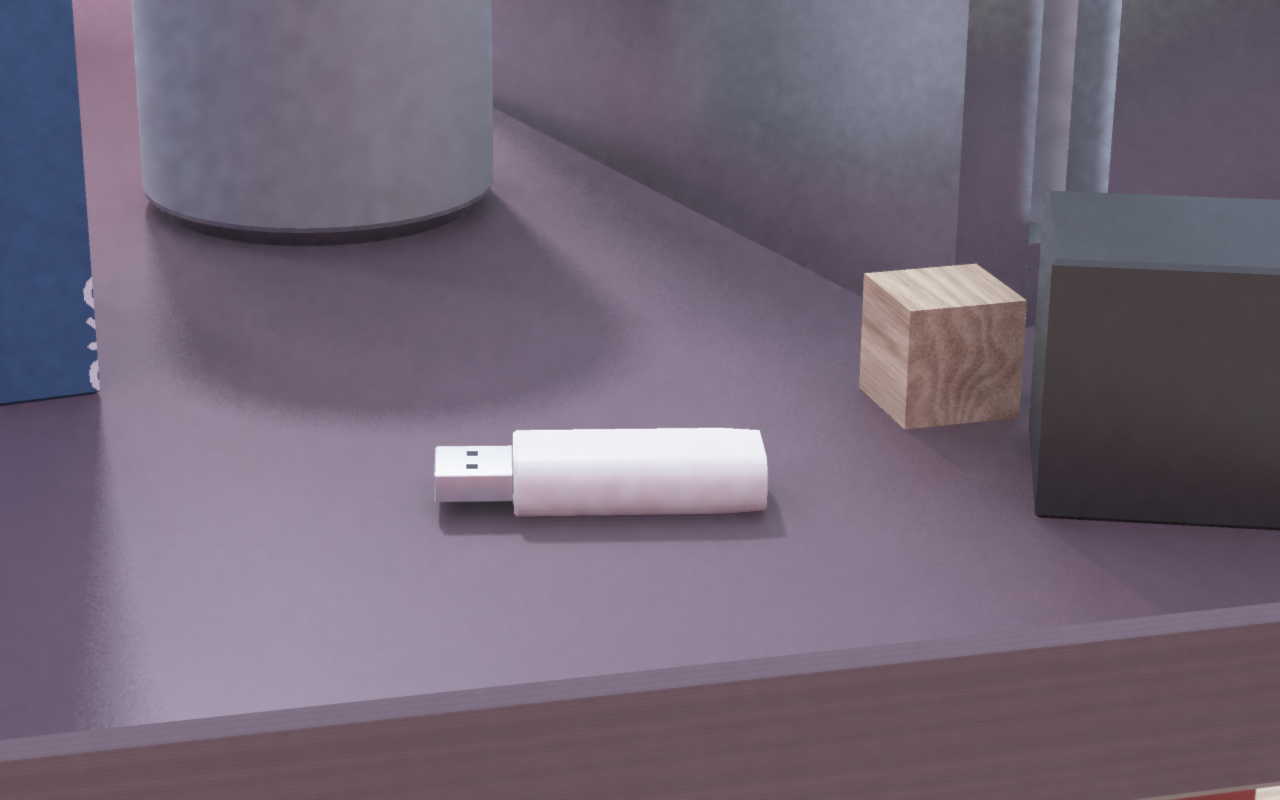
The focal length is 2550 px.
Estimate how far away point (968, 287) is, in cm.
42.8
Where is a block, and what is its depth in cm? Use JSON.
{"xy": [942, 345], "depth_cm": 42.1}
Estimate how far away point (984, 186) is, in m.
0.457
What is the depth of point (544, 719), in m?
0.337
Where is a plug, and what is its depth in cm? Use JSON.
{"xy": [611, 472], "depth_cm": 38.4}
